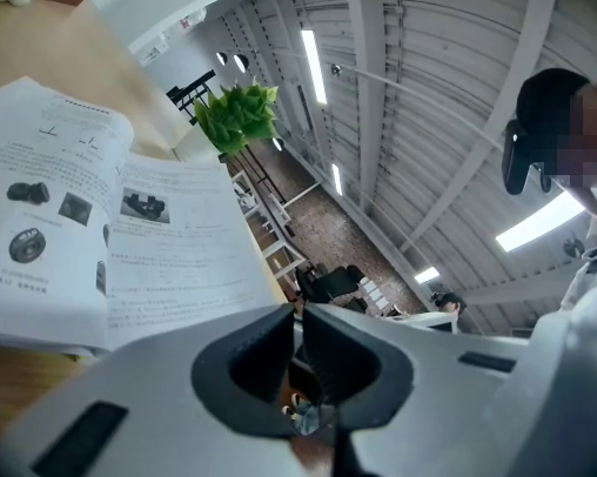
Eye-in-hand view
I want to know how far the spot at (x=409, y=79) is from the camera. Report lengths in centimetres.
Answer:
It's roughly 142.1 centimetres from the lens.
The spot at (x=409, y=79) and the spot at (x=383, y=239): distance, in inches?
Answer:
roughly 145.0 inches
